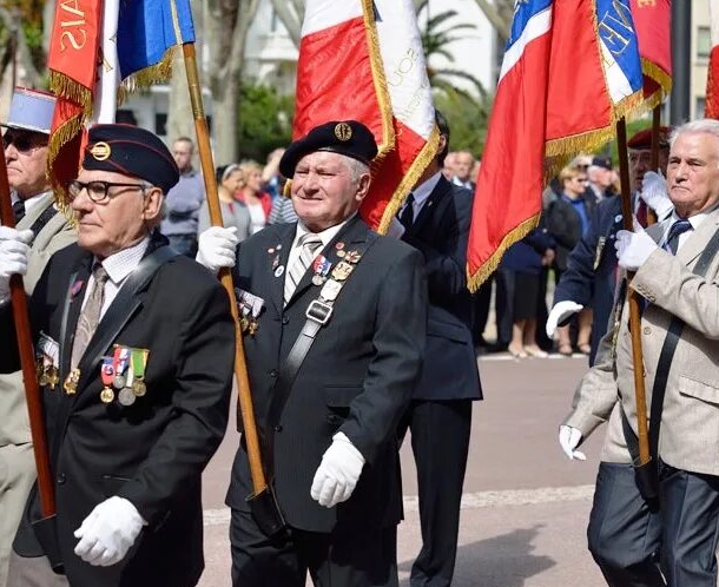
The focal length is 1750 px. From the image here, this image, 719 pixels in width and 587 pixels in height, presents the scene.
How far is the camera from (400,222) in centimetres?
703

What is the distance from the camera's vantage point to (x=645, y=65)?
21.8 feet

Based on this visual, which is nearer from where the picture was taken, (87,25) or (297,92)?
(87,25)

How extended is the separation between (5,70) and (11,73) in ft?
5.67

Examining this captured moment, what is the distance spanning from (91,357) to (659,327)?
2.06m

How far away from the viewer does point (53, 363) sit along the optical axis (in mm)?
4654

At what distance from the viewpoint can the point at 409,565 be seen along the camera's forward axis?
26.1 ft

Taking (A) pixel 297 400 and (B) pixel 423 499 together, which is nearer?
(A) pixel 297 400

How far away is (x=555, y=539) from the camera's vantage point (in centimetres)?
849

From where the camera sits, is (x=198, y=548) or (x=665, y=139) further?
(x=665, y=139)

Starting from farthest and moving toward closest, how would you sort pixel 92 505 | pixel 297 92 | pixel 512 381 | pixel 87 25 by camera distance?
pixel 512 381 → pixel 297 92 → pixel 87 25 → pixel 92 505

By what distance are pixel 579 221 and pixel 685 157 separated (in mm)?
11692

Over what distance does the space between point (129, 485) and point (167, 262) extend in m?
0.60

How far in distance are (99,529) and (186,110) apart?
2085cm

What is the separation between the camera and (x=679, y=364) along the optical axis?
222 inches

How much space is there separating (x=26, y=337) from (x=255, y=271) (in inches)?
38.9

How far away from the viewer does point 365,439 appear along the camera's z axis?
490cm

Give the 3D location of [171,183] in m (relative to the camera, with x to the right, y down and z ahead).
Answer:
(-0.50, -0.29, 4.69)

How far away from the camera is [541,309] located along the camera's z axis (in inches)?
695

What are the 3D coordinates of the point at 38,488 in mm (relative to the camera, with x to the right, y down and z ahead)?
(-855, 519, 4667)

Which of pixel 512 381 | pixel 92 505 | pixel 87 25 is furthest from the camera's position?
pixel 512 381

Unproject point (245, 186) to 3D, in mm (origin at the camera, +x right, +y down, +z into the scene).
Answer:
(-1087, -1019, 16758)

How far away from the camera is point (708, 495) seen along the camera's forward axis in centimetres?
558
